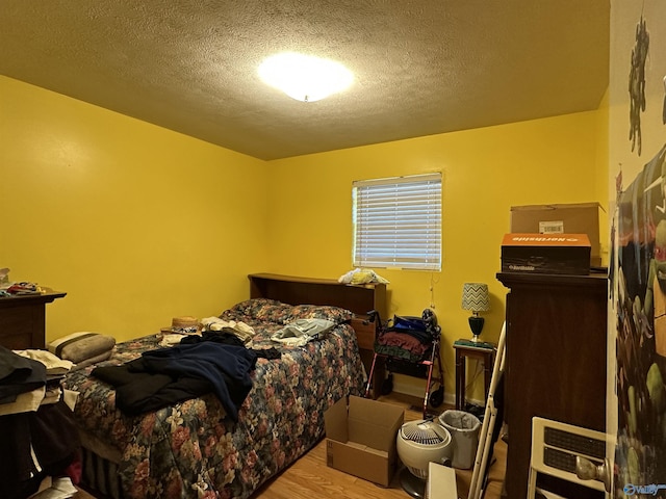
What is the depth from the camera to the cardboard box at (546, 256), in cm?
126.8
